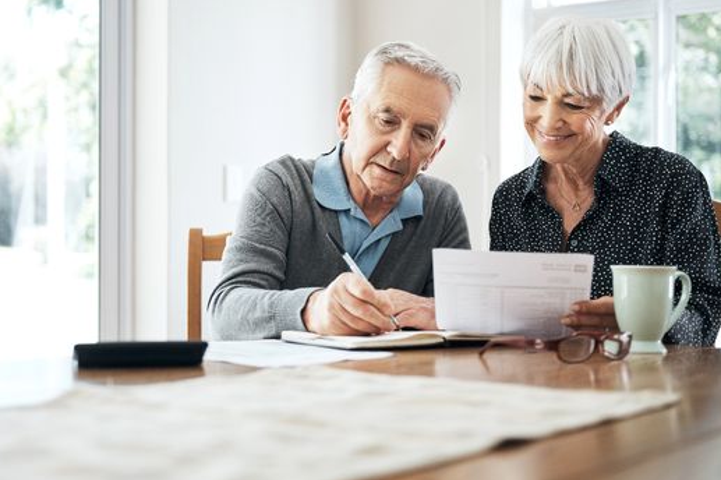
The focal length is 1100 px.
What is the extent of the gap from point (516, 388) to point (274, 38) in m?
2.95

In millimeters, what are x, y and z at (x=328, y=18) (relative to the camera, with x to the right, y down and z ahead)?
(-116, -801, 3983)

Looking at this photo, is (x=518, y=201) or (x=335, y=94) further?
(x=335, y=94)

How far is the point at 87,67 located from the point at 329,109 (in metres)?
0.99

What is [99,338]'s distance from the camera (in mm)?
3334

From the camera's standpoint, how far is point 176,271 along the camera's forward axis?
331 cm

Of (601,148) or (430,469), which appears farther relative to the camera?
(601,148)

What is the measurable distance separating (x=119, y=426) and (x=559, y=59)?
1.30m

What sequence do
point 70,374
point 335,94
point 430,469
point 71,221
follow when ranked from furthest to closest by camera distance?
point 335,94 → point 71,221 → point 70,374 → point 430,469

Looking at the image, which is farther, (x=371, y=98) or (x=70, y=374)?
(x=371, y=98)

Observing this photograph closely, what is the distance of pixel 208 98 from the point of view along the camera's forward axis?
11.3 ft

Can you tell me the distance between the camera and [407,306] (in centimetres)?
161

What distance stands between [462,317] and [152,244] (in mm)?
2003

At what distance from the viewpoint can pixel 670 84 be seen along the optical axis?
3740 millimetres

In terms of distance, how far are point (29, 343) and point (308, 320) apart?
1916 millimetres

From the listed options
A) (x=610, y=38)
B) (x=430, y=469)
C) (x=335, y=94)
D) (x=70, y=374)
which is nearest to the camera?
(x=430, y=469)

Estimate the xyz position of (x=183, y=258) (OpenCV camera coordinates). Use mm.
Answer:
(-533, 57, 3317)

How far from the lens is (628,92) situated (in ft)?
6.23

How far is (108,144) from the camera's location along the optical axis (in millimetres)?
3338

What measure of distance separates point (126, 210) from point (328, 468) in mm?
2876

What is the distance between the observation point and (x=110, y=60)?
334 cm

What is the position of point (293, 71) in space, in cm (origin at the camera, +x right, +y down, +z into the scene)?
(-23, -58, 382)

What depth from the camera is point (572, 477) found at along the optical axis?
1.98 feet
